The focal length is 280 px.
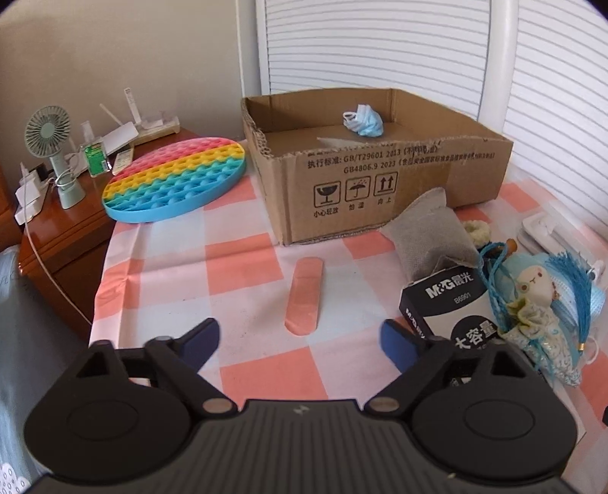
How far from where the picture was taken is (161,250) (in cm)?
22.8

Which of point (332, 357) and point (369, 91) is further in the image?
point (369, 91)

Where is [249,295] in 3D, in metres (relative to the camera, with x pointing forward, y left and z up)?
(0.194, 0.036, -0.028)

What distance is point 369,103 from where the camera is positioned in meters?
0.40

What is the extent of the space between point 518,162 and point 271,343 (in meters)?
0.51

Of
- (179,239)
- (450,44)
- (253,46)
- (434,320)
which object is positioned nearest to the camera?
(434,320)

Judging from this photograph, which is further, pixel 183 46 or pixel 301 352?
pixel 183 46

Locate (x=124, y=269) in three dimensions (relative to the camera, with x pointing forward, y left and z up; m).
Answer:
(0.209, 0.151, -0.012)

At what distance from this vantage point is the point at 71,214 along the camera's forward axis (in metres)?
0.40

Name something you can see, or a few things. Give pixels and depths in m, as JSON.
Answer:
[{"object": "rainbow pop toy", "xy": [179, 179], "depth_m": 0.300}, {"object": "plaster", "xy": [304, 295], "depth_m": 0.192}, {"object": "checked table", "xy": [247, 365], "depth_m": 0.156}]

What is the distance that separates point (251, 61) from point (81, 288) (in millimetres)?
855

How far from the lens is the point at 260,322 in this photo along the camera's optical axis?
7.03 inches

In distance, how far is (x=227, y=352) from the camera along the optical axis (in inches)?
6.37

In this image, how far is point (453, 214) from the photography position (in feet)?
0.62

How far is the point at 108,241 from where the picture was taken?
1.379 ft

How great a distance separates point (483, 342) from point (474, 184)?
17.3 centimetres

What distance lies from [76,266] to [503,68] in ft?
2.70

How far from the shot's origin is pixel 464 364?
75mm
